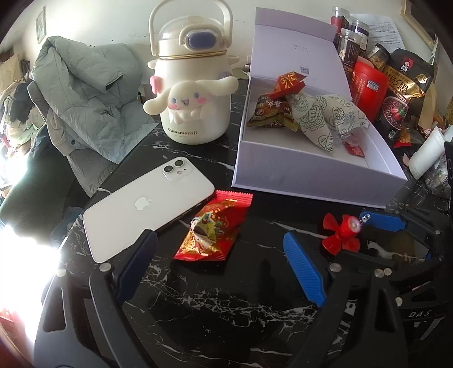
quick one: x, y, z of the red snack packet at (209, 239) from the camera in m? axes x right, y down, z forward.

(-0.009, 0.043, 0.125)

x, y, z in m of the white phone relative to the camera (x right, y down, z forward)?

(-0.061, 0.015, 0.170)

